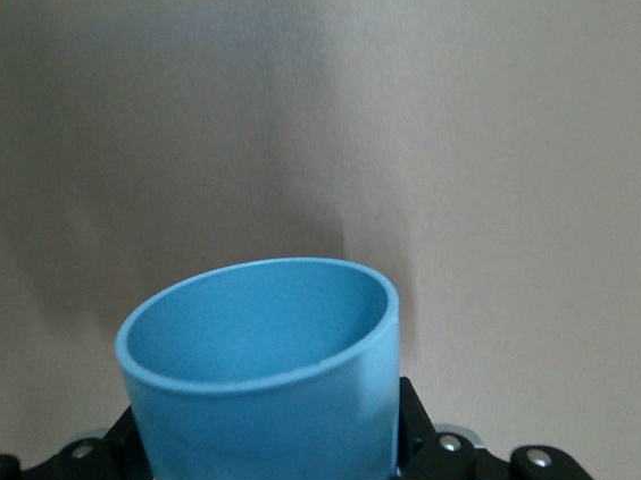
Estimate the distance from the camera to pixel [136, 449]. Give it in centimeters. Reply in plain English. The depth of pixel [136, 449] is 12.2 centimetres.
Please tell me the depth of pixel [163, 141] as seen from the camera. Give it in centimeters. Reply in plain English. The picture puts pixel [163, 141] at a depth of 16.5 centimetres.
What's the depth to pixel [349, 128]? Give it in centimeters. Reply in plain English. From the lens, pixel [349, 128] is about 16.9 centimetres away.
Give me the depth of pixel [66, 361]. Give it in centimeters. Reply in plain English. The distance between the lens and pixel [66, 361] is 16.9 centimetres.
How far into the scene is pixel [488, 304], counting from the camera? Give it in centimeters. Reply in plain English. Along the camera's viewing axis, pixel [488, 304] is 17.8 centimetres out.
